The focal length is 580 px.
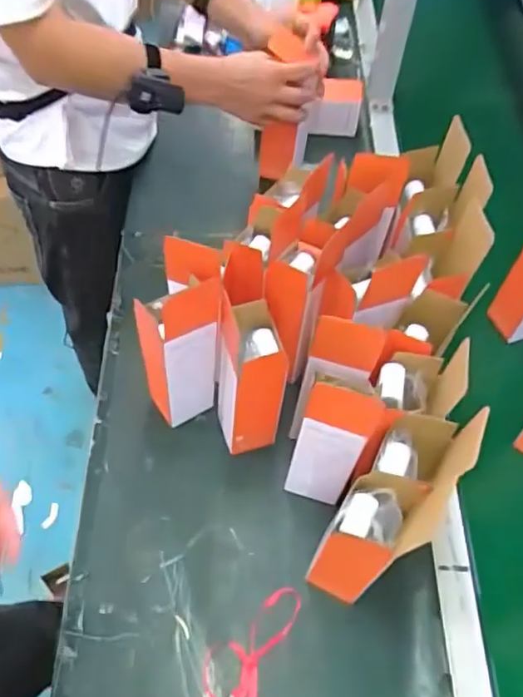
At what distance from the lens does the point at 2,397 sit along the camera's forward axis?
1675mm

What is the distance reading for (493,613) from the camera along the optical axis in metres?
0.75

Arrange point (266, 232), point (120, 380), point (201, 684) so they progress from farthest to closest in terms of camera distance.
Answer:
point (120, 380) → point (266, 232) → point (201, 684)

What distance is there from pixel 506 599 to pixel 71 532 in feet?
3.41

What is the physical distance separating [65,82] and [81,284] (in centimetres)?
39.5

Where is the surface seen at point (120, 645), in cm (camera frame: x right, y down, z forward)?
(-14.9, 31.4, 56.7)

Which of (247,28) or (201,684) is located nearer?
(201,684)

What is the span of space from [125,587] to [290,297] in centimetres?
36.9

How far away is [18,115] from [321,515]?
715 mm

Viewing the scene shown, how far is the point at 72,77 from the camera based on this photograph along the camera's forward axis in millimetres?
749

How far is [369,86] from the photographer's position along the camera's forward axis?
3.781 ft

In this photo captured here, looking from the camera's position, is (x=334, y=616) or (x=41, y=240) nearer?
(x=334, y=616)

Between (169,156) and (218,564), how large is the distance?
27.13 inches

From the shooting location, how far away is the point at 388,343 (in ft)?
1.86

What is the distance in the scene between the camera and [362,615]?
0.60 metres

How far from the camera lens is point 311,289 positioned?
649 millimetres

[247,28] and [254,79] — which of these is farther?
[247,28]

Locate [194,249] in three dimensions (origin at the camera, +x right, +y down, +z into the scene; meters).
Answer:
(-0.069, -0.093, 0.590)

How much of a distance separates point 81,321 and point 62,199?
29.8 centimetres

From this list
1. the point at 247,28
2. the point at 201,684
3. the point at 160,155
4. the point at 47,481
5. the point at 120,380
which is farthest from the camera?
the point at 47,481

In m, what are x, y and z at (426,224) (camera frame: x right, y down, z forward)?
(0.181, -0.132, 0.707)

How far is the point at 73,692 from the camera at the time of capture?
538 mm

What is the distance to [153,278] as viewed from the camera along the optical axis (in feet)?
2.85
